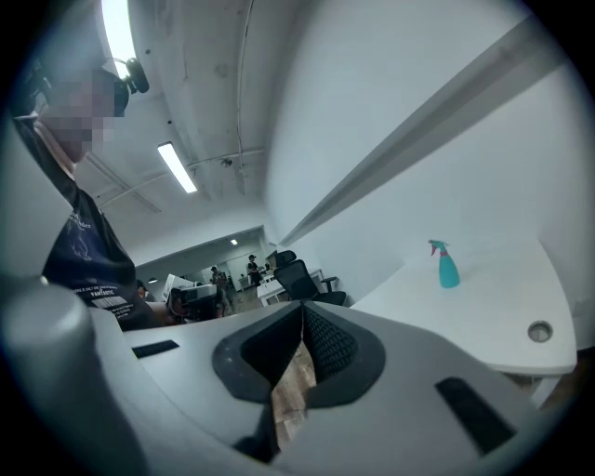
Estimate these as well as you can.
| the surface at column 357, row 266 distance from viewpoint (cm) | 135 |
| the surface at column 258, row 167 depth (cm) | 289 |
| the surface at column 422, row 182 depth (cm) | 61 |
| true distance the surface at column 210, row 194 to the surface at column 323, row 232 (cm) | 314 |
